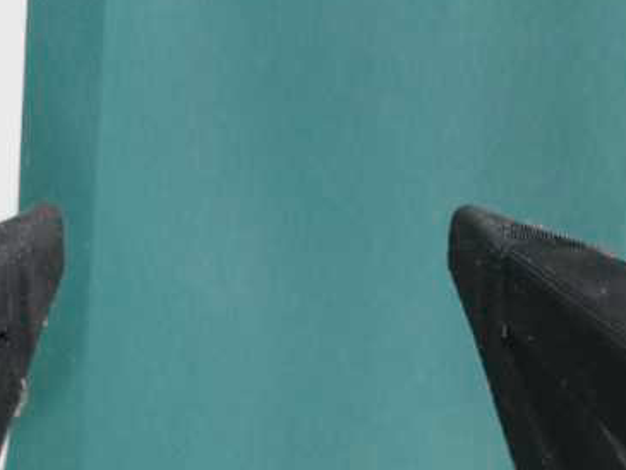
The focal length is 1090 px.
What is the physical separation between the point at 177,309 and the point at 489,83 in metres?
0.090

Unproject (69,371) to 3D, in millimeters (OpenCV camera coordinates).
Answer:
(-56, 31, 247)

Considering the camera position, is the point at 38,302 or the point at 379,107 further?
the point at 379,107

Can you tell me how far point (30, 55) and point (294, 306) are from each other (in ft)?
0.274

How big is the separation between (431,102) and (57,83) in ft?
0.285

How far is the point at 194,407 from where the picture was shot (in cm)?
25.1

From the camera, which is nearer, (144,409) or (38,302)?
(38,302)

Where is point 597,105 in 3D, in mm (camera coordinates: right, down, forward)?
(67, -31, 262)

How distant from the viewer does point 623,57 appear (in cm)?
26.2

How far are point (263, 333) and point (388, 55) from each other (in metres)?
0.071

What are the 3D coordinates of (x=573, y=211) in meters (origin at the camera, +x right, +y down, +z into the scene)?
(0.061, -0.006, 0.262)

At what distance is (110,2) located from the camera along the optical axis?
24.6 centimetres

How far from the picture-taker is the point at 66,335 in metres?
0.247

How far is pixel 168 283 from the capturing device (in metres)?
0.250

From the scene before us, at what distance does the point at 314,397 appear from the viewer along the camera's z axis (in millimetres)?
255

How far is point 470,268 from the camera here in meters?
0.154

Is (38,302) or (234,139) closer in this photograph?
(38,302)

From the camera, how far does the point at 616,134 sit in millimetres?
263

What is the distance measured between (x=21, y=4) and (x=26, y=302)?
0.077 meters

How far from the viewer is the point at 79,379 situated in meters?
0.248
